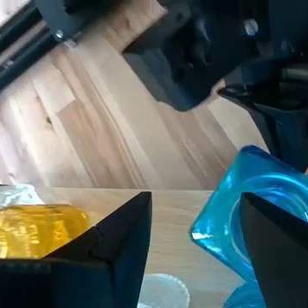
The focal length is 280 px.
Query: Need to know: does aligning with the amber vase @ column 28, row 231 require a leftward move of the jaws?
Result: Yes
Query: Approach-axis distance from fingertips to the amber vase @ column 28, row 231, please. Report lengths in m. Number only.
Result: 0.078
